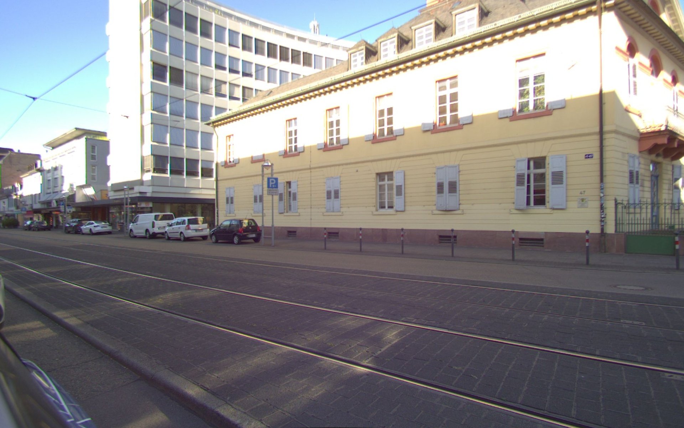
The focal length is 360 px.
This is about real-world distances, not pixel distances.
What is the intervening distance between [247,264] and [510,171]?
36.7 ft

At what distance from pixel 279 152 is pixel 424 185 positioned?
427 inches

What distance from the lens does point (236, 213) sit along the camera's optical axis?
27147 mm

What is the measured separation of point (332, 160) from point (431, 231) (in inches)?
289

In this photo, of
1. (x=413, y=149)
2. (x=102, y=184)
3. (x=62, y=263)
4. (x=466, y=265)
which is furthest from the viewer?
(x=102, y=184)

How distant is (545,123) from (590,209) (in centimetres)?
358

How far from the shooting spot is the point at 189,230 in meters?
23.6

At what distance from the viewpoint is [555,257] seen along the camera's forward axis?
1211 cm

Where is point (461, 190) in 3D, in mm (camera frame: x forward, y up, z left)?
(16146, 990, -5684)

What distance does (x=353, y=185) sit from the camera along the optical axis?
20.0m

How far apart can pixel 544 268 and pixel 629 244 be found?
15.9 ft

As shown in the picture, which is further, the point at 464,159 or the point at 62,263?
the point at 464,159

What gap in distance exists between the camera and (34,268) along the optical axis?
10.7 metres

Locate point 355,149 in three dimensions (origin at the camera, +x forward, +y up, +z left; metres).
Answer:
(19.92, 3.42, -1.04)

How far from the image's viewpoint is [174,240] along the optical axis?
26188mm

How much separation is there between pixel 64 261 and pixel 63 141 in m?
59.8

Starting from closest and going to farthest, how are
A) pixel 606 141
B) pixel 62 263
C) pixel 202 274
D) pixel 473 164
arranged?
pixel 202 274 → pixel 62 263 → pixel 606 141 → pixel 473 164

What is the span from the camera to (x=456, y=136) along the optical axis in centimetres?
1623

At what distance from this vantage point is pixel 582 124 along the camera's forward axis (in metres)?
13.3

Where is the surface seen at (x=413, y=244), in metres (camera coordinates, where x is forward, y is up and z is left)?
(17.55, -1.53, -3.79)

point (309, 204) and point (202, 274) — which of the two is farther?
point (309, 204)

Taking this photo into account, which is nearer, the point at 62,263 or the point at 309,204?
the point at 62,263

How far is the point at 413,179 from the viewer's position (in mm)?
17648
